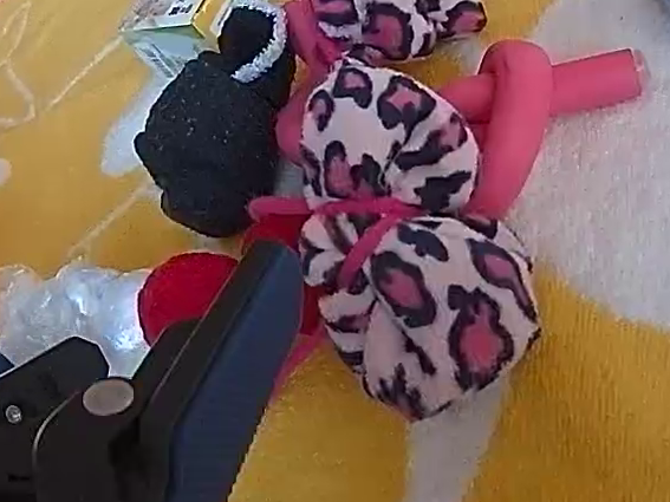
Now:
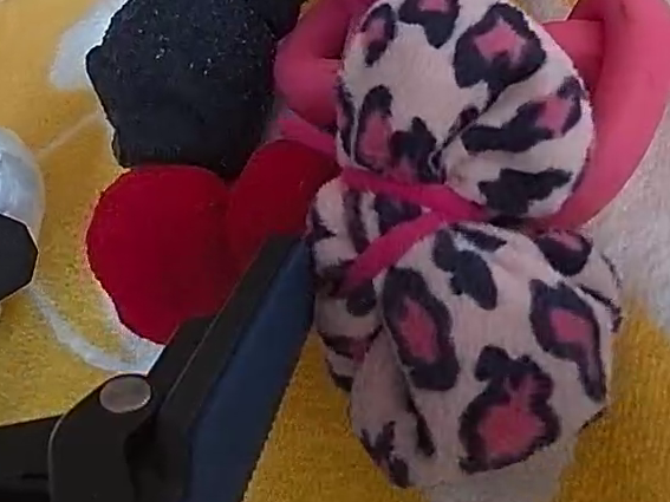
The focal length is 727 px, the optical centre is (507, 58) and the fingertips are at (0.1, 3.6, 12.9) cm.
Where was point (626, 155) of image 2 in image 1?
[518, 167]
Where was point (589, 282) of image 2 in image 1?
[503, 241]
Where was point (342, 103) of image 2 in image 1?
[307, 160]
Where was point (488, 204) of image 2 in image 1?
[423, 204]
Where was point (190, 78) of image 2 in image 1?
[215, 147]
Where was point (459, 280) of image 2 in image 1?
[420, 247]
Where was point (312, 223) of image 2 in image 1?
[304, 247]
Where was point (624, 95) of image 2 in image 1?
[509, 125]
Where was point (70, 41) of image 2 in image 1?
[115, 134]
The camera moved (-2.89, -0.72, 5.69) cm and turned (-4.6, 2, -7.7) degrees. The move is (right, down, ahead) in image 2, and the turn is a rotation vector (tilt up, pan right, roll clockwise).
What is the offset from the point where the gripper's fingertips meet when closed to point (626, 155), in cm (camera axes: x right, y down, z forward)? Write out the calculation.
In image 1: (518, 167)
Lens distortion: small
With the camera's turn undone = (518, 167) rotated by (4.6, -2, 7.7) degrees = (482, 107)
Parallax in x = 482 − 626 = -144 px
Pixels from centre = 482 − 507 = -25 px
Depth = (focal length × move right − pixels from centre × move ahead) ÷ parallax = (727 × (-2.89) − (-25) × 5.69) ÷ (-144) = (-2101.03 − (-142.25)) ÷ (-144) = -1958.78 ÷ (-144) = 13.6 cm
Right of the camera = (x − centre x) × depth ÷ focal length = (626 − 507) × 13.6 ÷ 727 = 2.2 cm
Down from the camera = (y − centre y) × depth ÷ focal length = (155 − 58) × 13.6 ÷ 727 = 1.8 cm
From the fingertips = (right, down, depth) − fingertips = (2.2, 1.8, 13.6) − (0.1, 3.6, 12.9) = (2.1, -1.8, 0.7) cm
Would the fingertips close on that exact spot? maybe
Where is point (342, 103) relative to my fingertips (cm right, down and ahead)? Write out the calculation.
In image 1: (307, 160)
Lens distortion: too large to triangulate
Depth by eye ≈ 12.3 cm
Right of the camera = (x − centre x) × depth ÷ focal length = (342 − 507) × 12.3 ÷ 727 = -2.8 cm
Down from the camera = (y − centre y) × depth ÷ focal length = (103 − 58) × 12.3 ÷ 727 = 0.8 cm
From the fingertips = (right, down, depth) − fingertips = (-2.8, 0.8, 12.3) − (0.1, 3.6, 12.9) = (-2.9, -2.8, -0.6) cm
Would the fingertips close on that exact spot? no
